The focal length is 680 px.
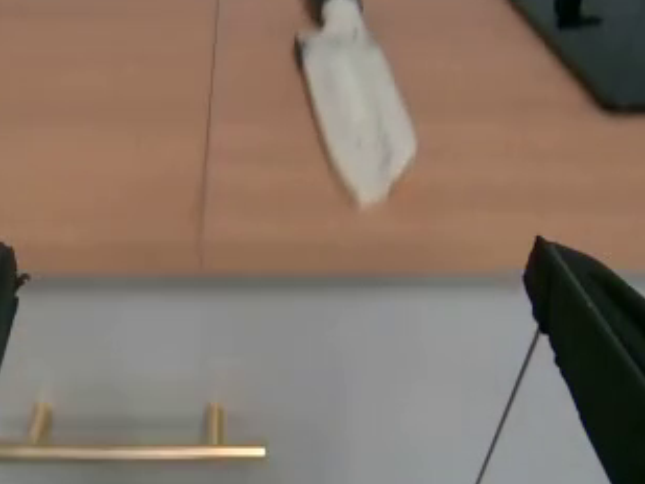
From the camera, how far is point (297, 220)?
28.9 centimetres

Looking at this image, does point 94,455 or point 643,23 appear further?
point 643,23

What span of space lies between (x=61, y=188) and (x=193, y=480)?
0.187 m

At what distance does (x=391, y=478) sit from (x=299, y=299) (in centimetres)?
15.7

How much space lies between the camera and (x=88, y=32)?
0.383 meters

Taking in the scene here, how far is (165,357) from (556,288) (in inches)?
8.75

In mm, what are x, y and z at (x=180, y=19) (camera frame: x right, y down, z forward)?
(-84, -130, 400)

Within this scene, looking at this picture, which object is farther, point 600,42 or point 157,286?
point 600,42

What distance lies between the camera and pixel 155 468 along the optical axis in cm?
36.7

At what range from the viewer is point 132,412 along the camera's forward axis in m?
0.333

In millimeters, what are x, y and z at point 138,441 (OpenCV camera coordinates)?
(-97, 105, 351)

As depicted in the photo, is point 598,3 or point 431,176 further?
point 598,3

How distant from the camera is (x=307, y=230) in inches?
11.29

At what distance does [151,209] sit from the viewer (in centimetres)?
28.7

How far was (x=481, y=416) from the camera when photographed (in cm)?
35.4

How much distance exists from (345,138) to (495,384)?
5.36 inches

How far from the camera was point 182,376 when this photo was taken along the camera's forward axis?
12.45 inches

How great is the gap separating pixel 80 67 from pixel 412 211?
0.635 feet

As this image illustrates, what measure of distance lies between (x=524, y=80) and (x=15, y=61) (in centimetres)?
27.0

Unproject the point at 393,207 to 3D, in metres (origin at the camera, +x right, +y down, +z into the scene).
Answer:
(0.028, -0.014, 0.298)

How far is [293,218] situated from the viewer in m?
0.290
